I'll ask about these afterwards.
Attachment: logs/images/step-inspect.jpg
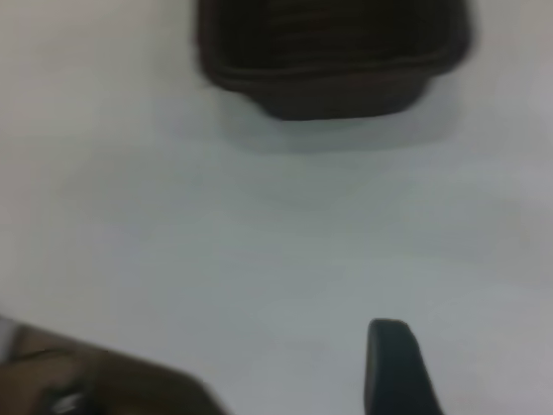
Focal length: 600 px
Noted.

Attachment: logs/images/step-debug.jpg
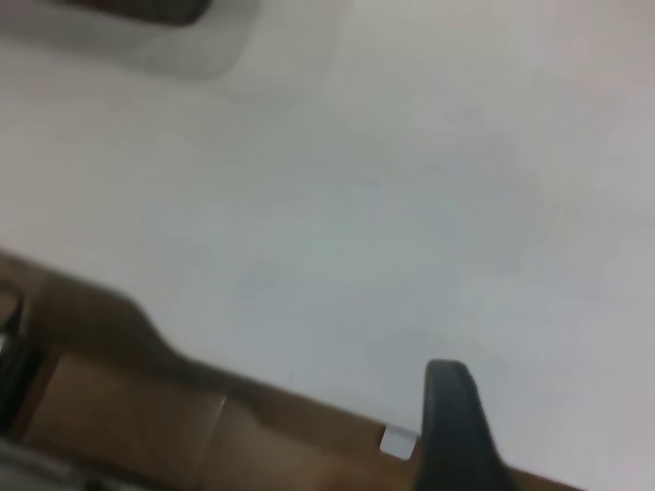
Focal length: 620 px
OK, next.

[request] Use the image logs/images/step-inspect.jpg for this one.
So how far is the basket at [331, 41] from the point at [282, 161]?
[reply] 0.123 m.
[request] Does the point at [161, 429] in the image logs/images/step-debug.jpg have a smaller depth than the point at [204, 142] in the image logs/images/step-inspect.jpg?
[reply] No.
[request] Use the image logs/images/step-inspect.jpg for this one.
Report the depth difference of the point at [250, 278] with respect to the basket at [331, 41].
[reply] -0.075 m.
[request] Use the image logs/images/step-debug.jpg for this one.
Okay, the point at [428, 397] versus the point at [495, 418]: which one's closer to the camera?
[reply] The point at [428, 397].
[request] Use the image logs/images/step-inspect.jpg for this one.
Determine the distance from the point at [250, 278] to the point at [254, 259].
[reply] 0.015 m.
